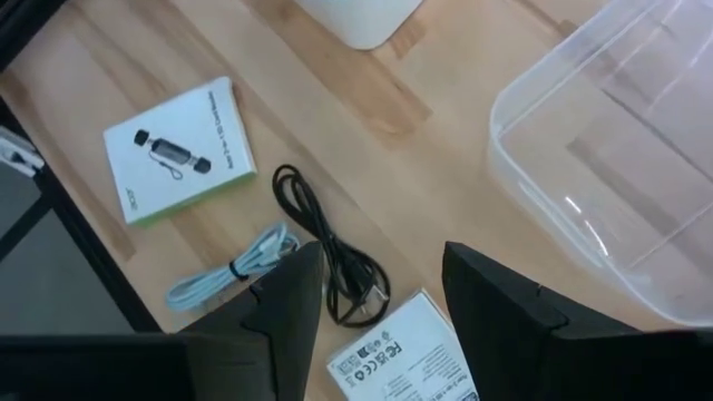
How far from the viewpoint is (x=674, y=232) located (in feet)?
0.75

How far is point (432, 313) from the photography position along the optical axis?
238 millimetres

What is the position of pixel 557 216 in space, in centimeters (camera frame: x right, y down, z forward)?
(13.6, 1.0, 24.2)

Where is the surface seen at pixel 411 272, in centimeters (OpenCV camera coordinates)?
(4.1, 5.0, 25.8)

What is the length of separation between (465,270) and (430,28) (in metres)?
0.24

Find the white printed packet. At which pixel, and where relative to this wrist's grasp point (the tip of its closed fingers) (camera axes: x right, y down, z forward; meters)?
(407,351), offset (0.024, 0.080, 0.129)

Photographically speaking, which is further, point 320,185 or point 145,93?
point 145,93

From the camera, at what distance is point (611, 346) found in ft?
0.16

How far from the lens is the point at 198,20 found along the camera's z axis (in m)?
0.32

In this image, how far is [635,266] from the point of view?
230 mm

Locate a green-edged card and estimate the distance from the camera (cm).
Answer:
(183, 142), 28.8 cm

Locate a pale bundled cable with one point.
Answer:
[228, 271]

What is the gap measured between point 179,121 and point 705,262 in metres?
0.38

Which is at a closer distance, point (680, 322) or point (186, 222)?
point (680, 322)

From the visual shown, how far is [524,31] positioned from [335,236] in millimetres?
200

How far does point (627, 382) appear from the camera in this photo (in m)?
0.04

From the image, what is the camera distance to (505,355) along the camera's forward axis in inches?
2.87

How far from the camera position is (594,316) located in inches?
2.51

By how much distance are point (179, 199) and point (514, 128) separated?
0.26m

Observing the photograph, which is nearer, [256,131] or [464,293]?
[464,293]
